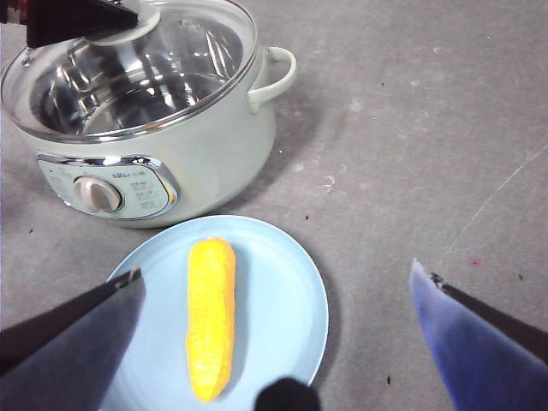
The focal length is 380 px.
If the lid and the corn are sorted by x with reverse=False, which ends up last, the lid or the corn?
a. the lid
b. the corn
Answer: b
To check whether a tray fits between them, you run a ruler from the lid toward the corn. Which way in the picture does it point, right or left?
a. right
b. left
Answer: a
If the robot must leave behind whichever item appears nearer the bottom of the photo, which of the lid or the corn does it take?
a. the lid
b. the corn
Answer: a
